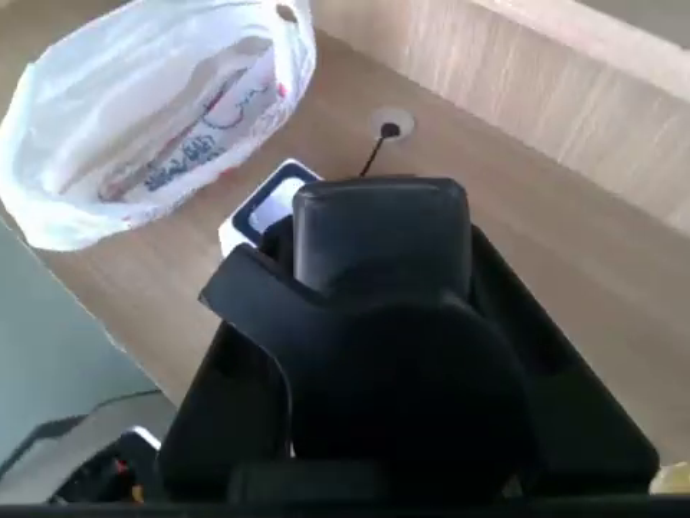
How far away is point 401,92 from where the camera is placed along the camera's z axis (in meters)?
0.643

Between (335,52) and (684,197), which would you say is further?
(335,52)

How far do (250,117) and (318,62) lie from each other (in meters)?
0.148

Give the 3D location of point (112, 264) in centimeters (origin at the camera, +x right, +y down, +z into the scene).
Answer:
(-24.6, 0.5, 48.5)

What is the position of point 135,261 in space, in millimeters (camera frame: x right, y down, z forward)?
(-222, 2, 489)

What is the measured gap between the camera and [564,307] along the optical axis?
0.499m

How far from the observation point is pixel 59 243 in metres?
0.465

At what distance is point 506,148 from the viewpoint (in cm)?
59.2

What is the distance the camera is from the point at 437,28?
0.548m

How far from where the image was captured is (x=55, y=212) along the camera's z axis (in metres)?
0.419

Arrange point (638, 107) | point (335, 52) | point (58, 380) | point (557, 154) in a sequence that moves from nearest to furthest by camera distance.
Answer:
point (638, 107)
point (557, 154)
point (335, 52)
point (58, 380)

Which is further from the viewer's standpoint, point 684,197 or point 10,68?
point 10,68

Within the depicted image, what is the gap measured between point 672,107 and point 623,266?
0.176 meters

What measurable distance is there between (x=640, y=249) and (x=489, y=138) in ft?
0.710

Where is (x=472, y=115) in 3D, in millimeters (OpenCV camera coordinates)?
(161, -181, 597)

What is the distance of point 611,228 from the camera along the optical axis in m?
0.558

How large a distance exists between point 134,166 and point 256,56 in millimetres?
227

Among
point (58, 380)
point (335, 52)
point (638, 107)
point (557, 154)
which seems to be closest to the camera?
point (638, 107)

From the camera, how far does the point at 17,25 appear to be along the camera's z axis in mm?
664

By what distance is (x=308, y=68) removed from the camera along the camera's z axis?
550 mm

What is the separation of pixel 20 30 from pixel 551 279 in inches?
31.37

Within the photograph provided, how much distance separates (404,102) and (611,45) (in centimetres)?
38.0

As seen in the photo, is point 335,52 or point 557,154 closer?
point 557,154
